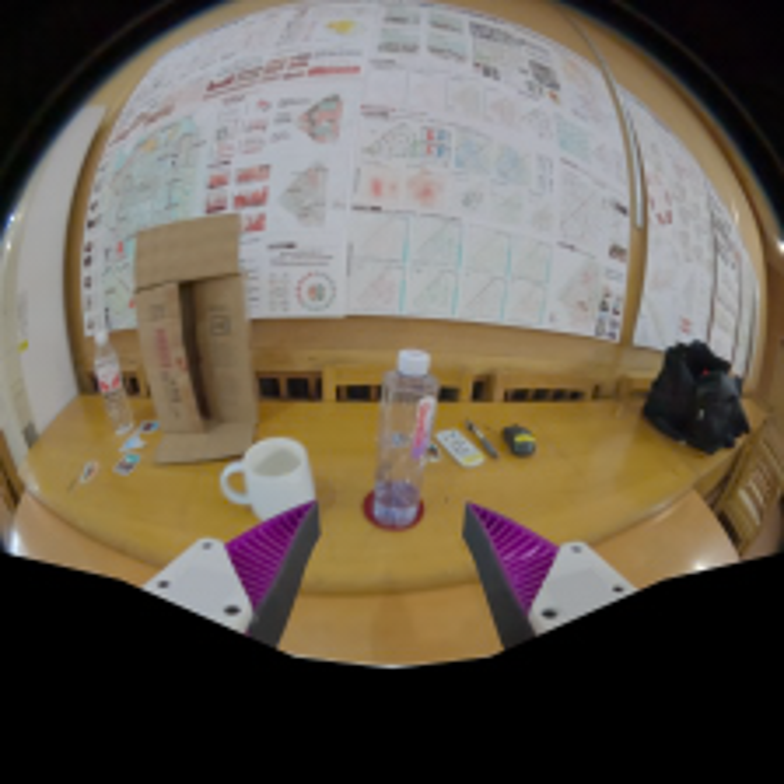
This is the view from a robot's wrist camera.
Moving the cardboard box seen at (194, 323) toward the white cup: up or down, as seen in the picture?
down
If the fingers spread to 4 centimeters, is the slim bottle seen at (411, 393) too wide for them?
Yep
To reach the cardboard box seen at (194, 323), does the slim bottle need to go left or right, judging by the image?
left
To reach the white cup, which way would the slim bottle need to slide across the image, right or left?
left
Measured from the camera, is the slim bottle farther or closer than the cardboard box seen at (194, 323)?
closer
